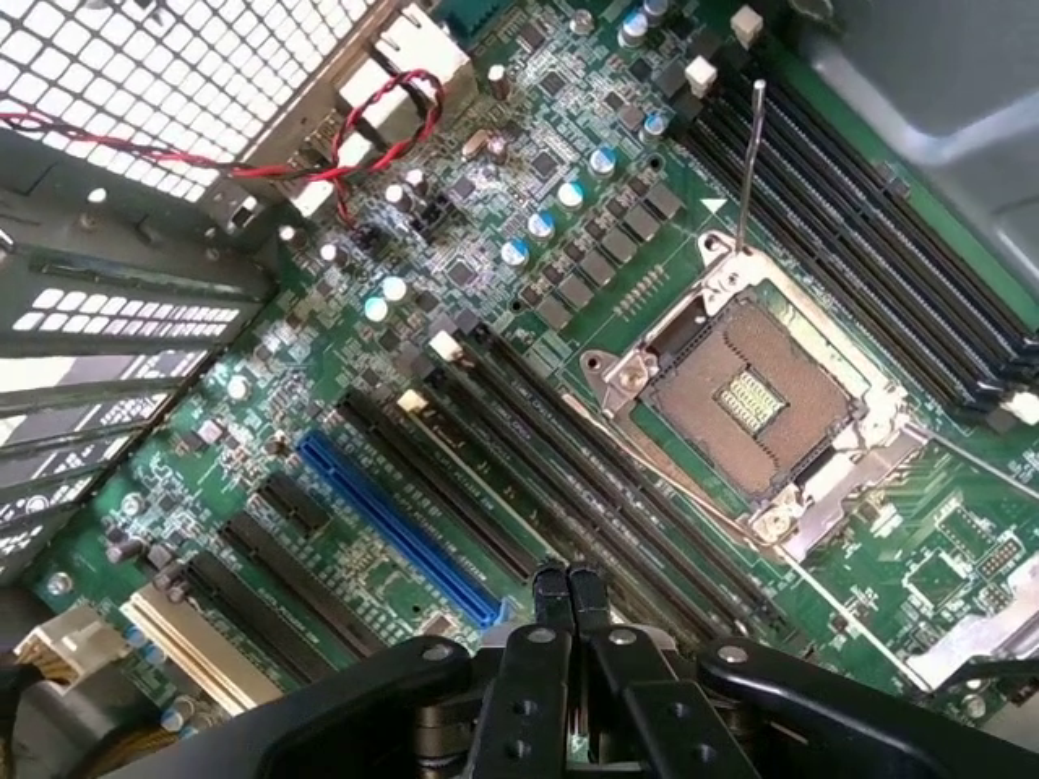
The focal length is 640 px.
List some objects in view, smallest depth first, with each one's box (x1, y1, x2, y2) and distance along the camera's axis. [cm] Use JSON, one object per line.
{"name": "white cable connector", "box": [15, 605, 130, 690], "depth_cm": 21.4}
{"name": "green computer motherboard", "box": [29, 0, 1039, 722], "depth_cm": 21.6}

